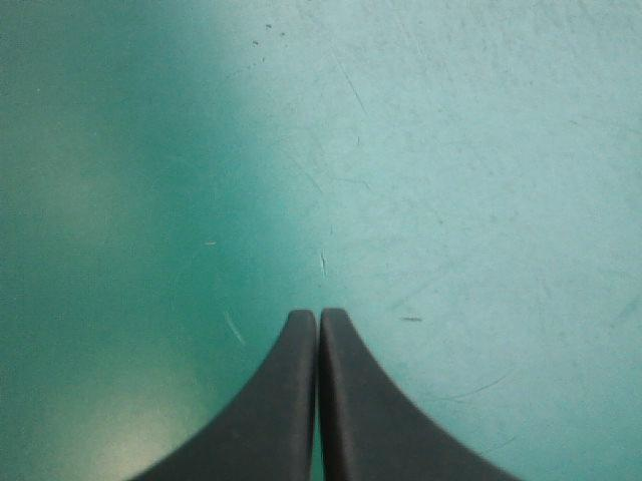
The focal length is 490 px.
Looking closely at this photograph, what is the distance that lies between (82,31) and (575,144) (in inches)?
11.10

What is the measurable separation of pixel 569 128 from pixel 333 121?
122 millimetres

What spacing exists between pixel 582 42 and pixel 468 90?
69 millimetres

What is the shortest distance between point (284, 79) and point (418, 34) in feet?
0.26

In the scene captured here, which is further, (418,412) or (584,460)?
(584,460)

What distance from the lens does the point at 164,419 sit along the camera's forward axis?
0.23 m

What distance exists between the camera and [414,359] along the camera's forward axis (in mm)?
230

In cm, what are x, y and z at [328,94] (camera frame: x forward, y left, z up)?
(27.3, -0.6, 6.7)

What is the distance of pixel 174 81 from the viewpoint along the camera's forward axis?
0.919 ft

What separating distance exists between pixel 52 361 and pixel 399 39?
24.4cm

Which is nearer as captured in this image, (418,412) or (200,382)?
(418,412)

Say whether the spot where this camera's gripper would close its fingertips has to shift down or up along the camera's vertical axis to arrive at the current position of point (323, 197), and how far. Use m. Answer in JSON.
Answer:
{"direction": "up", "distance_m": 0.041}

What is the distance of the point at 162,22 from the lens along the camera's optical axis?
0.963 feet

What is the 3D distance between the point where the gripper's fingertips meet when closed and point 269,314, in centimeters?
12.2

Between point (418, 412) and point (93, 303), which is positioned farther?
point (93, 303)

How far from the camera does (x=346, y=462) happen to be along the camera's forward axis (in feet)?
0.20

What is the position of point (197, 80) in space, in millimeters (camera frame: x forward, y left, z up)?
(280, 67, 76)

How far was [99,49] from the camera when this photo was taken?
28.9 centimetres

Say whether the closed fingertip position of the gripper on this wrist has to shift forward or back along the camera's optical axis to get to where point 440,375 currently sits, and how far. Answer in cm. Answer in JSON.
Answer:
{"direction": "forward", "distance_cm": 10.8}

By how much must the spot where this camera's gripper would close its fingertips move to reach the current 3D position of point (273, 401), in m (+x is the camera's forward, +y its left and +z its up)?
(-0.042, 0.008, 0.003)

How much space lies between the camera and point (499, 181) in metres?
0.25

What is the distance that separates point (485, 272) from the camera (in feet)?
0.79

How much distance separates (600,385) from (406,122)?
0.505 feet

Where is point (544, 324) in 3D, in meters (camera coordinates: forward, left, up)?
(0.232, -0.105, -0.050)

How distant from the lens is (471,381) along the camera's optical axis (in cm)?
22.7
